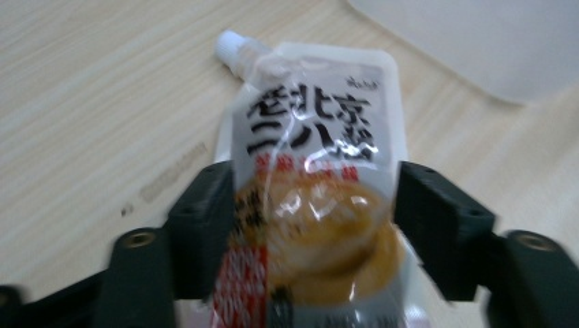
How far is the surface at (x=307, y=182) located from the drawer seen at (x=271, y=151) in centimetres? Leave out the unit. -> Not visible.
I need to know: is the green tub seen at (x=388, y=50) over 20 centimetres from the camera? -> Green tub not visible.
